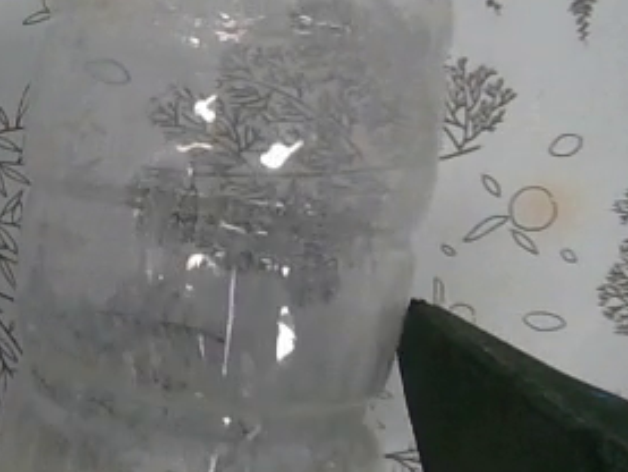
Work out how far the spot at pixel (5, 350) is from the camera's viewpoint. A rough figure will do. Around 17 centimeters.
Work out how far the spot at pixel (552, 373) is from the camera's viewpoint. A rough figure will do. Around 12 centimeters.
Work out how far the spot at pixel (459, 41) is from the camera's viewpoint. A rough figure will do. Around 18 centimeters.
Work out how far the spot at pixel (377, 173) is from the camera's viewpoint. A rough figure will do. Around 16 centimeters.
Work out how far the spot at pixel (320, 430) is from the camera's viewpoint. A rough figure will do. Around 16 centimeters.
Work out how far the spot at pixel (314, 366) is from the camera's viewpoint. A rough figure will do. Around 16 centimeters.
